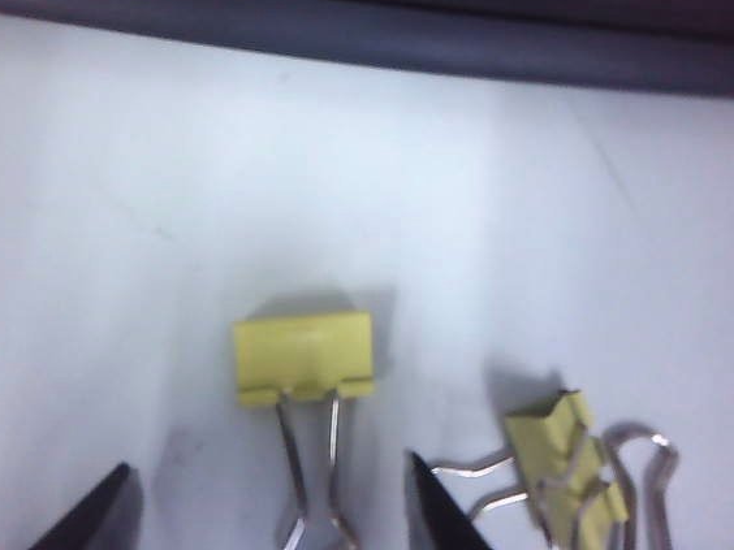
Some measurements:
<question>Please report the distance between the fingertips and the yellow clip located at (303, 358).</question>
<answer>0.8 in</answer>
